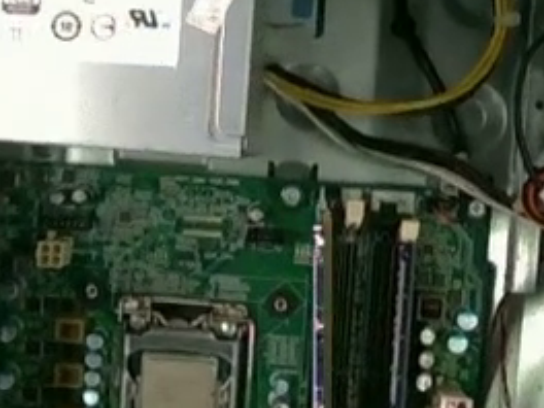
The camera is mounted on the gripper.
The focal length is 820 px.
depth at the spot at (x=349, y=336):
317 millimetres
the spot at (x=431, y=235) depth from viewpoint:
322 millimetres
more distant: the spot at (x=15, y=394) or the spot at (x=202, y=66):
The spot at (x=15, y=394)
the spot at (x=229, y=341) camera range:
319 millimetres
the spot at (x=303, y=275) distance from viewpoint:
324 millimetres
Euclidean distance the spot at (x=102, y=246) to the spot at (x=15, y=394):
69 millimetres
